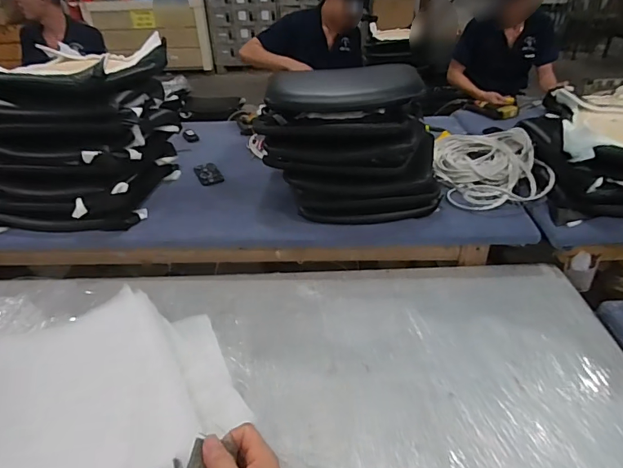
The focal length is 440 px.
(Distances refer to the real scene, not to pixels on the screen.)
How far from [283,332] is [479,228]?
2.181 feet

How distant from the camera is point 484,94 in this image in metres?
2.241

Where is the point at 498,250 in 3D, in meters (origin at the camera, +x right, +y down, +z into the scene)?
(0.873, 0.078, 2.050)

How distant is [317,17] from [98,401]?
1.926 metres

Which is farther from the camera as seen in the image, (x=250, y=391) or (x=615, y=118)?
(x=615, y=118)

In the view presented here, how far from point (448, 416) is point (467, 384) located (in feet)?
0.347

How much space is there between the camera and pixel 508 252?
201.7 centimetres

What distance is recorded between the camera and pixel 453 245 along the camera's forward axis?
1.297 m

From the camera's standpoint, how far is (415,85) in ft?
4.002

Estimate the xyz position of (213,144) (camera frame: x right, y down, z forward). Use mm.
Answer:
(-423, -384, 1888)

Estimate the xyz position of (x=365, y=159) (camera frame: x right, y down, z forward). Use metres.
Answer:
(0.150, -0.207, 1.223)

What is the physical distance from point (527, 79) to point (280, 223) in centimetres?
178.7

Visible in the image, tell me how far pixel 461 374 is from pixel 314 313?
403mm

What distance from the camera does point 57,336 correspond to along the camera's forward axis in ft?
3.220

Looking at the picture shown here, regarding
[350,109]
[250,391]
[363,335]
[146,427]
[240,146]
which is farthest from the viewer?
[240,146]

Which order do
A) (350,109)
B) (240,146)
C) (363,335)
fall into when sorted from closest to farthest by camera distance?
1. (363,335)
2. (350,109)
3. (240,146)

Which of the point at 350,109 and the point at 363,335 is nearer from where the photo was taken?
the point at 363,335

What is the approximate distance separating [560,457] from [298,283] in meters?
0.748

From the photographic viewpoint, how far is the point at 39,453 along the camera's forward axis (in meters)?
0.794

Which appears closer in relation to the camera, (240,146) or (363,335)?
(363,335)

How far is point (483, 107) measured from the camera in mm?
1999

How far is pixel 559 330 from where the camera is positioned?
3.610ft

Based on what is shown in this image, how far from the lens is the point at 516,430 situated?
2.938 feet
